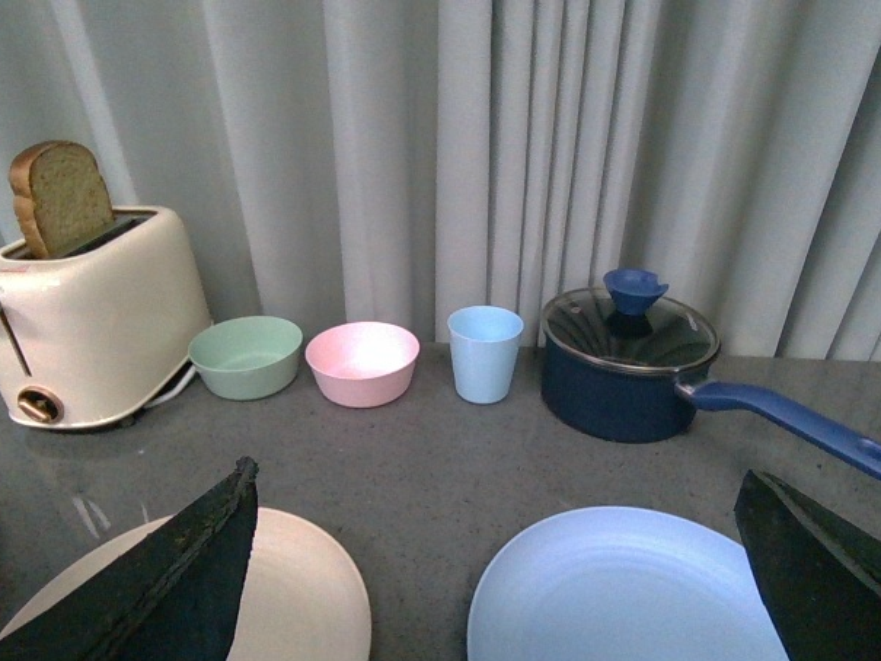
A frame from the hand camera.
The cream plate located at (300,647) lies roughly 31 cm from the fingertips.
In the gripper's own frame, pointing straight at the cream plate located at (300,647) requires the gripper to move down.
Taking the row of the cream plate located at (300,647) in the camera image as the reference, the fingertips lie above it.
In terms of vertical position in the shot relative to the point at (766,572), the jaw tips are further up.
